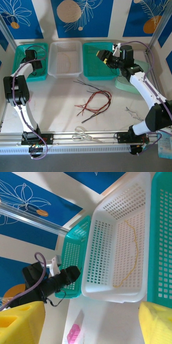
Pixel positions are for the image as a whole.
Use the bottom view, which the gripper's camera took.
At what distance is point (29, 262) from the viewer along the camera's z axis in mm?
750

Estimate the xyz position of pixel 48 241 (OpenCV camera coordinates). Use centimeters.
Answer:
(-21.7, -9.6, 81.6)

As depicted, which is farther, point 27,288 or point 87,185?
point 87,185

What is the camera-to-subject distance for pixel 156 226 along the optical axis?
0.296 meters

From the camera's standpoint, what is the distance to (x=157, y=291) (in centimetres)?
26.4

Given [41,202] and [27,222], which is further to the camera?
[27,222]

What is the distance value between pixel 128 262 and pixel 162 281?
19.8 cm

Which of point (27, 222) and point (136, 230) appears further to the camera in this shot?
point (27, 222)

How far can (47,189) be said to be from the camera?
537 millimetres

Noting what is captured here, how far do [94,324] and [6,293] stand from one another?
0.445 metres

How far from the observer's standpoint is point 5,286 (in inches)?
26.72

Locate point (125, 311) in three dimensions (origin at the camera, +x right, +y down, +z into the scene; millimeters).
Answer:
(123, 165, 431)

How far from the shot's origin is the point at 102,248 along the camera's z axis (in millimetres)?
543

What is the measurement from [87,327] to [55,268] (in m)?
0.276

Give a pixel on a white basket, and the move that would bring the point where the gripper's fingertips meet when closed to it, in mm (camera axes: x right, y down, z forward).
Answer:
[119, 295], offset (75, 56, 237)

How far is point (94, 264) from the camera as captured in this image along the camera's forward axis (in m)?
0.521

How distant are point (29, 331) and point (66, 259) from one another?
0.693 meters

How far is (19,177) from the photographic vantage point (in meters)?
0.505
